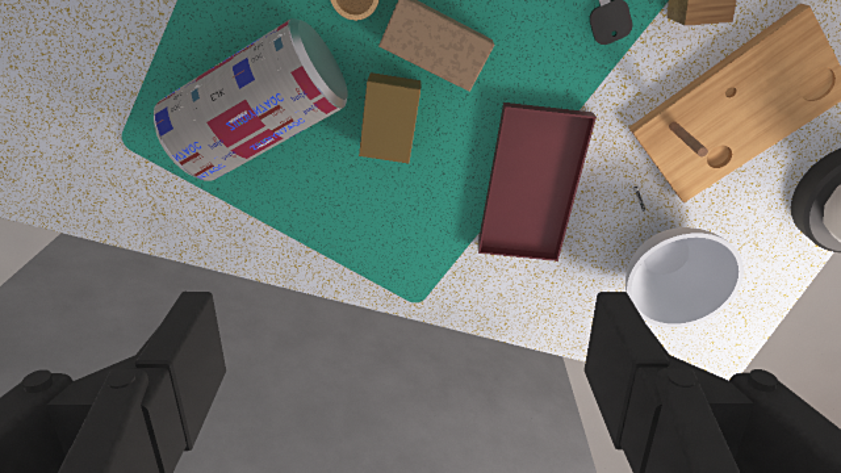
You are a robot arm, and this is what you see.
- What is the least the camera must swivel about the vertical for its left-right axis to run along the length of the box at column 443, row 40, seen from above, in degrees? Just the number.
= 26
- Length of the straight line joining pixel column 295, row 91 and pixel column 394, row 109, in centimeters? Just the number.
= 7.7
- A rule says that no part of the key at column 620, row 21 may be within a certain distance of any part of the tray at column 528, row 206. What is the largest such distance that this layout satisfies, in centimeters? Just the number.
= 5.0
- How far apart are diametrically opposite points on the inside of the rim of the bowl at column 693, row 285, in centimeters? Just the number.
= 8.3
